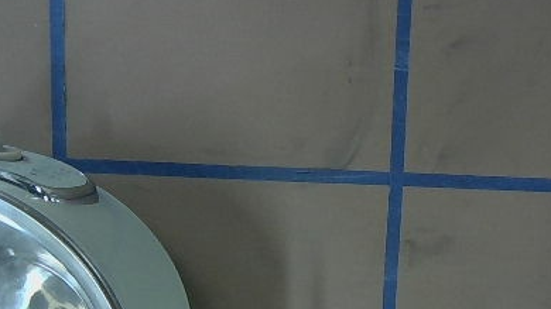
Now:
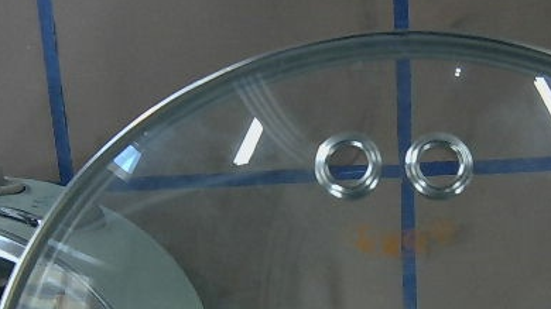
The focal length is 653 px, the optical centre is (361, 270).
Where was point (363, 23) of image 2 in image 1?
[367, 35]
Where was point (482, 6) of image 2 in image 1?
[480, 30]
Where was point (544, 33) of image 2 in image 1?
[535, 61]
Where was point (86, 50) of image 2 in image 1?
[94, 33]
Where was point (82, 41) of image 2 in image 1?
[91, 24]
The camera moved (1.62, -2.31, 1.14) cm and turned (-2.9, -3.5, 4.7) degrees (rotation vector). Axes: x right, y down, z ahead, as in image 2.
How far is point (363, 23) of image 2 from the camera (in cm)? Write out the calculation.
Same point in image 1: (367, 35)
Lens distortion: small
Without the rotation = (367, 35) rotated by (2.9, 3.5, -4.7) degrees = (386, -5)
Shift in y = -5 - 23 = -28 px
Pixels from centre = -5 - 270 = -275 px
Depth = (focal length * move down - pixels from centre * move ahead) / shift = (653 * (-2.31) - (-275) * 1.14) / (-28) = (-1508.43 - (-313.5)) / (-28) = -1194.93 / (-28) = 42.7 cm
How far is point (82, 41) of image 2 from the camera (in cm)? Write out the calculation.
Same point in image 1: (91, 24)
Lens distortion: small
Without the rotation = (91, 24) rotated by (2.9, 3.5, -4.7) degrees = (112, 13)
Shift in x = 112 - 82 = 30 px
Pixels from centre = 112 - 361 = -249 px
Depth = (focal length * move right - pixels from centre * move ahead) / shift = (653 * 1.62 - (-249) * 1.14) / 30 = (1057.86 - (-283.86)) / 30 = 1341.72 / 30 = 44.7 cm
